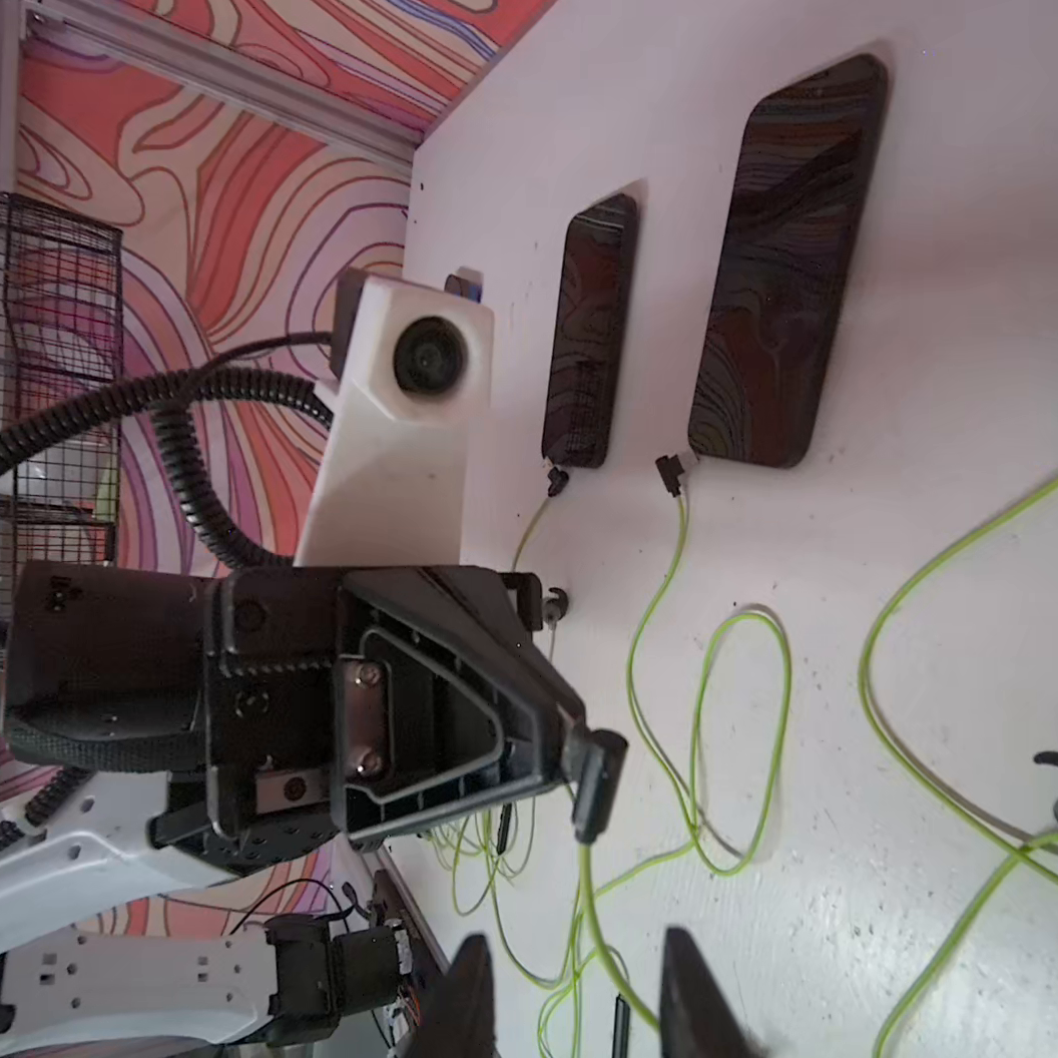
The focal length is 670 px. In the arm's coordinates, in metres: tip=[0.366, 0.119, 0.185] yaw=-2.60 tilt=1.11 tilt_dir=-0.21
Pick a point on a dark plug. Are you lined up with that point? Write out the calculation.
Dark plug: pixel (596, 779)
Spot straight below the gripper: (583, 968)
Error right in the picture: about -0.019 m
Error up in the picture: about 0.022 m
Picture right, in the arm's axes = (cos(yaw), sin(yaw)) = (cos(-2.60), sin(-2.60)) = (-0.857, -0.516)
Picture up, in the arm's axes = (-sin(yaw), cos(yaw)) = (0.516, -0.857)
Move = error right * picture right + error up * picture up = -0.019 * (-0.857, -0.516) + 0.022 * (0.516, -0.857) = (0.028, -0.009) m
Target = tip + move = (0.366, 0.119) + (0.028, -0.009) = (0.394, 0.110) m
Distance to move = sqrt(0.028^2 + (-0.009)^2) = 0.029 m
Lined up (within 0.02 m)? 0.029 >= 0.02, so no
